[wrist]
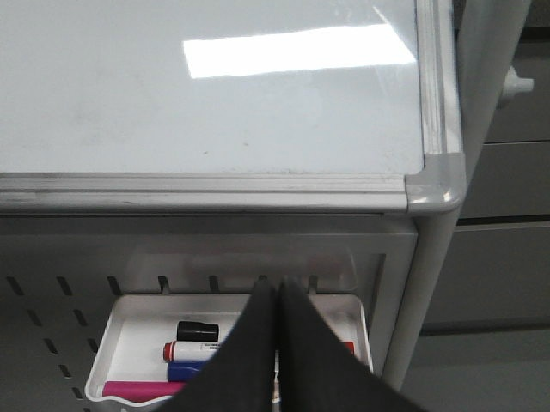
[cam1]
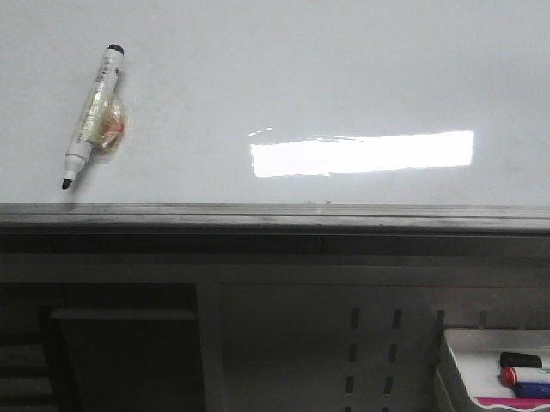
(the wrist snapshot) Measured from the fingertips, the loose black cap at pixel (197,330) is 242 millimetres away.
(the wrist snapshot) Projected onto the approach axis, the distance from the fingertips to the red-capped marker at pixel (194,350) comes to 166 millimetres.
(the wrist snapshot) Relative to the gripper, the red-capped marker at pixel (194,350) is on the left.
